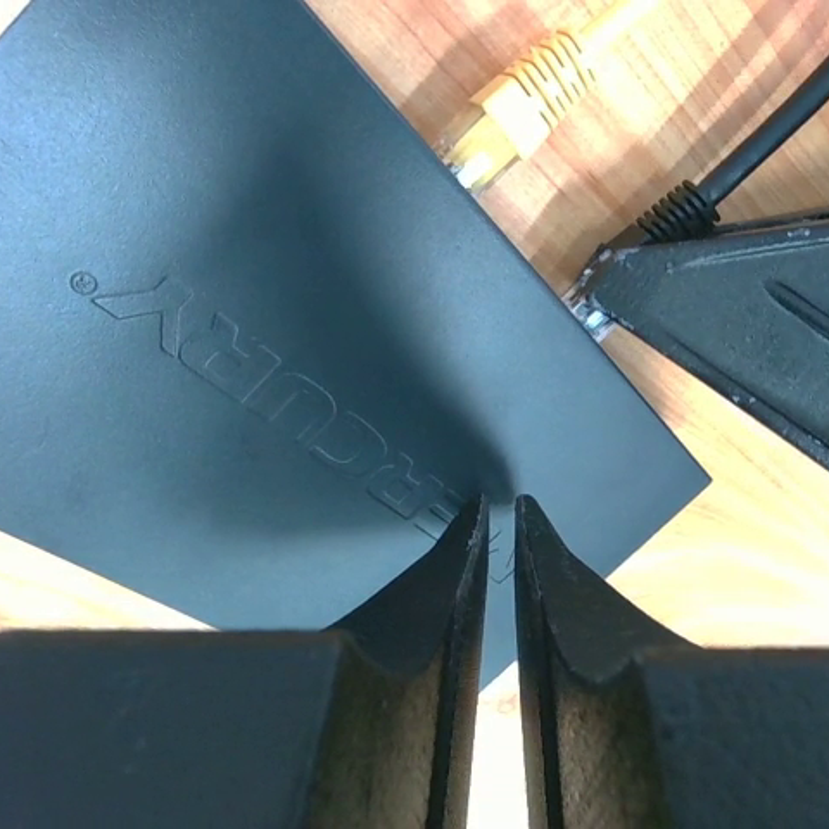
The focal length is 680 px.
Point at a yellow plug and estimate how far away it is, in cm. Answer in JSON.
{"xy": [505, 121], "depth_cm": 11.8}
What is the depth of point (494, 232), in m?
0.120
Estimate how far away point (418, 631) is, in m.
0.078
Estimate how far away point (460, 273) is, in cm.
12.1
